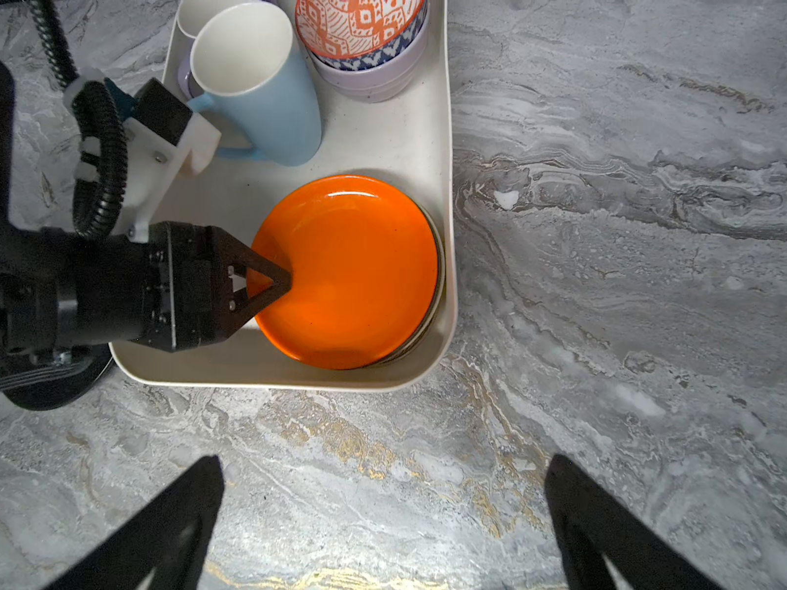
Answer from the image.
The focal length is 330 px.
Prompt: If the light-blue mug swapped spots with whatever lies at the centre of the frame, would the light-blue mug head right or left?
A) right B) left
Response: A)

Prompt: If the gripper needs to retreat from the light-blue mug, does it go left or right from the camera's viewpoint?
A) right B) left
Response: A)

